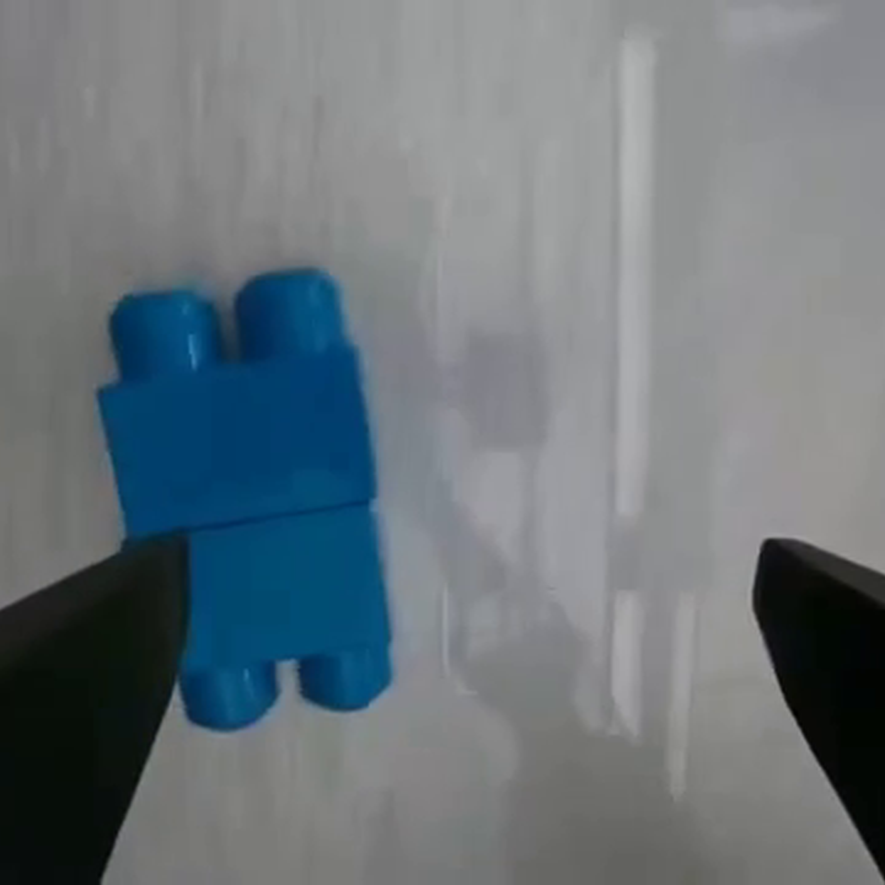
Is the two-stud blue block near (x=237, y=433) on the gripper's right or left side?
Left
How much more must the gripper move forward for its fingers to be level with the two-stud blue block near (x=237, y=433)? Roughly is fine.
Roughly 0.09 meters
